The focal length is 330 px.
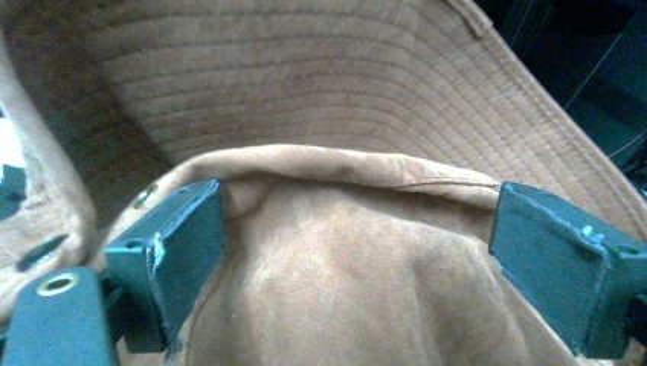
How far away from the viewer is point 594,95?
1129 mm

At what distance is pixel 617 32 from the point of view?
999 mm

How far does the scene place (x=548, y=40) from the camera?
1141 millimetres

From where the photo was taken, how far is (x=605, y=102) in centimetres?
112.4

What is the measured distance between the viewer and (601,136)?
116.2cm

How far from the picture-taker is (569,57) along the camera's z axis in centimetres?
109.8

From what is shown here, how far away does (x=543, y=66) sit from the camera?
1171mm

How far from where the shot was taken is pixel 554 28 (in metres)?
1.12
